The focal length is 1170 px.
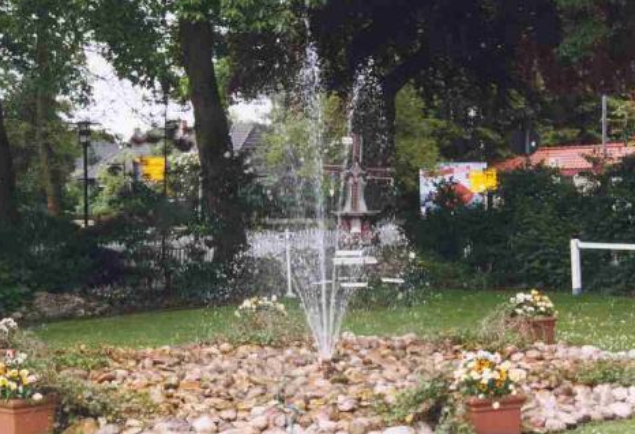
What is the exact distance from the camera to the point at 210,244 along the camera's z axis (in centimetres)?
1738

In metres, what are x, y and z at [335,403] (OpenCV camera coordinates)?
(0.13, 1.28, 8.04)

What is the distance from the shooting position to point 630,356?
9626 mm

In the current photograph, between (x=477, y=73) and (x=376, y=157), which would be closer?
(x=477, y=73)

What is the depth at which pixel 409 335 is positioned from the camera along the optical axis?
37.1 feet

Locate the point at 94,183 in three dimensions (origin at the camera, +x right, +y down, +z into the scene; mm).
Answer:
(-6906, -1036, 36194)

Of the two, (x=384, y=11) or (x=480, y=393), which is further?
(x=384, y=11)

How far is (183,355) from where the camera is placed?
1065 cm

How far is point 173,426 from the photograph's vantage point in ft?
25.0

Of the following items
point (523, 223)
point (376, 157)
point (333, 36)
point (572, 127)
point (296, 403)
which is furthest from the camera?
point (572, 127)

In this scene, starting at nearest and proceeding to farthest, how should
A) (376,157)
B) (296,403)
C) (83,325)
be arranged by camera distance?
1. (296,403)
2. (83,325)
3. (376,157)

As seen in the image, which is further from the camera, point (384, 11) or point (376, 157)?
point (376, 157)

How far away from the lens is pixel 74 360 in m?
9.71

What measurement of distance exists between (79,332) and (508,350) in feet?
19.4

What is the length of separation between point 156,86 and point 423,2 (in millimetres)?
5577

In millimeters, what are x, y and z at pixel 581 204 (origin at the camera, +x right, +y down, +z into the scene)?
(3924, -192, 17299)

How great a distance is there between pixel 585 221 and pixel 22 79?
39.5 ft

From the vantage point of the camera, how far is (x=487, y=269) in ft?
59.7

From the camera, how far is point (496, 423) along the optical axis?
686 cm

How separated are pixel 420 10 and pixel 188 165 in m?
4.91

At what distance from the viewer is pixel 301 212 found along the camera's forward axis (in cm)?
2192

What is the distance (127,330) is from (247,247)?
4081 millimetres

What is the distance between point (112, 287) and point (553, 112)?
23668 millimetres
